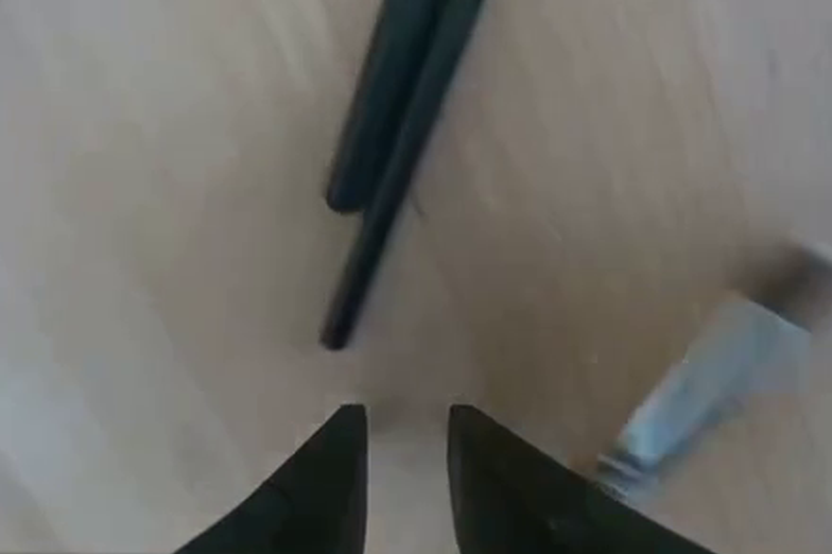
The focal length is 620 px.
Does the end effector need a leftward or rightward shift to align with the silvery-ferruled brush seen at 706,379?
Right.

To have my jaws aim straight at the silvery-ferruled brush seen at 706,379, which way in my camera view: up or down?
Up.

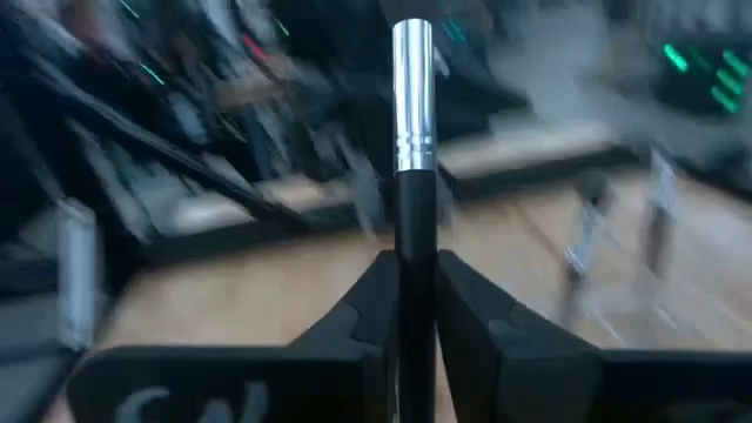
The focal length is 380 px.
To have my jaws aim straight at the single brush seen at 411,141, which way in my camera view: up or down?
Up.

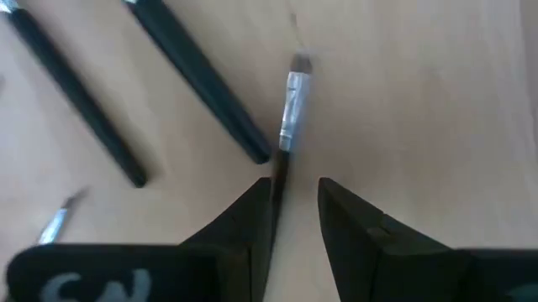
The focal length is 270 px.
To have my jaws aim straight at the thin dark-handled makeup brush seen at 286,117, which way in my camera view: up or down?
Up.

